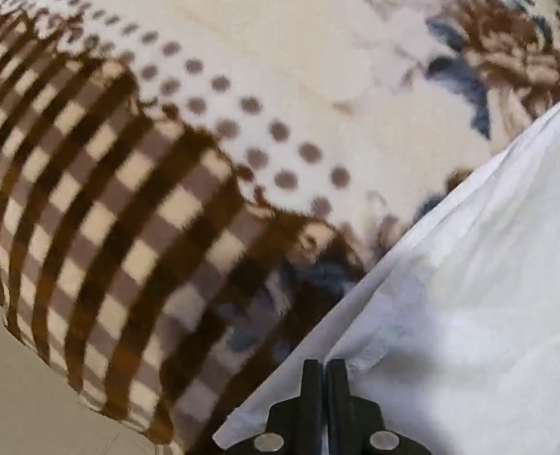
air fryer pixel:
not in the image
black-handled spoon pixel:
not in this picture
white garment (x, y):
<524, 249>
